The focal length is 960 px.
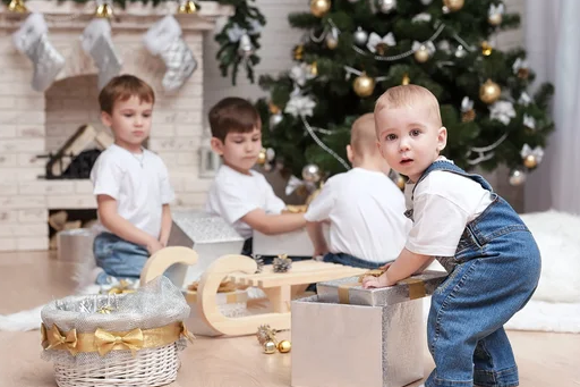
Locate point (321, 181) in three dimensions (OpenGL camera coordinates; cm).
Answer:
(15, 6, -470)

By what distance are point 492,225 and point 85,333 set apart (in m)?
0.93

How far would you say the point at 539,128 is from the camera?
15.5 feet

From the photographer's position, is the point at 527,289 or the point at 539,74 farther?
the point at 539,74

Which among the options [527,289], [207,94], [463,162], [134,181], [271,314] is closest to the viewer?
[527,289]

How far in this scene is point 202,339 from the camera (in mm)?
2761

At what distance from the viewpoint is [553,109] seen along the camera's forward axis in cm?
492

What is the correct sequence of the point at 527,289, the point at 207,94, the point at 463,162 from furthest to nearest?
the point at 207,94 → the point at 463,162 → the point at 527,289

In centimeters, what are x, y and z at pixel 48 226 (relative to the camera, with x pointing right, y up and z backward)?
(-137, -19, -541)

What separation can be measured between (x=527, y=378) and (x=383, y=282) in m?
0.44

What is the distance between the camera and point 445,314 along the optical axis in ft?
6.77

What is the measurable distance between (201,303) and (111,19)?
10.3ft

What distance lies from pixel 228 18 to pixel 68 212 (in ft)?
4.87

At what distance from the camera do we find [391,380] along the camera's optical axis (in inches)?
83.7

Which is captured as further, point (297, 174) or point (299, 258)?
point (297, 174)

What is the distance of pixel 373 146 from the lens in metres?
3.24

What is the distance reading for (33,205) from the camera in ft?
17.6

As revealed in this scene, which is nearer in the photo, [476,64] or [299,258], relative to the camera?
[299,258]

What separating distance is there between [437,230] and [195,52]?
373cm

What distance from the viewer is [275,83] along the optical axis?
16.2 ft

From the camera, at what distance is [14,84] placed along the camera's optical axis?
5.44 metres

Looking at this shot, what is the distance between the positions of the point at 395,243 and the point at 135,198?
0.99m

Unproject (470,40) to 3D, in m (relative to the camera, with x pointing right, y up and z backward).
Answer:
(0.88, 0.75, -4.68)
